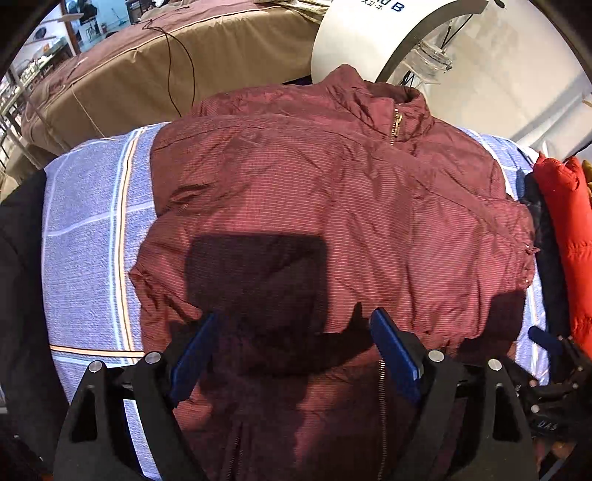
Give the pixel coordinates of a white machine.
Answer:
(370, 32)

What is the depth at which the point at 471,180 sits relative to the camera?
22.2cm

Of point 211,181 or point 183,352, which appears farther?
point 211,181

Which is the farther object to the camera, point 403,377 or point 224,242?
point 224,242

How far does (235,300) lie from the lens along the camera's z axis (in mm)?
143

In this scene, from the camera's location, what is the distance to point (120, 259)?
0.627ft

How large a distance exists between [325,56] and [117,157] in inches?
34.03

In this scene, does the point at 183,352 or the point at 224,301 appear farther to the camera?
the point at 224,301

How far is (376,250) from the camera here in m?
0.157

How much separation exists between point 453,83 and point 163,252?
125.7cm

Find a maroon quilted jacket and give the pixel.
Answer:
(333, 207)

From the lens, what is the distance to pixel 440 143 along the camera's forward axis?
241 mm

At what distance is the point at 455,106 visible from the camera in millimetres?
736

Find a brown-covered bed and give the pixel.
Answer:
[147, 66]

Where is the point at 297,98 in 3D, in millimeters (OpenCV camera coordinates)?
(2, -182, 234)

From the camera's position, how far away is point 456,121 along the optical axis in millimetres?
791

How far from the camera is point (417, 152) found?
23.0cm

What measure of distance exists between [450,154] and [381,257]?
0.675ft

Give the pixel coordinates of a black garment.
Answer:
(18, 258)

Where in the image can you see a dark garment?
(547, 252)

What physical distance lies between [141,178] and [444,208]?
0.327 metres

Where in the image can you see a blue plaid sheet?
[88, 222]

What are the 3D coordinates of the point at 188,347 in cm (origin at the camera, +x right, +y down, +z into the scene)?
(-4.2, 4.0, 7.7)
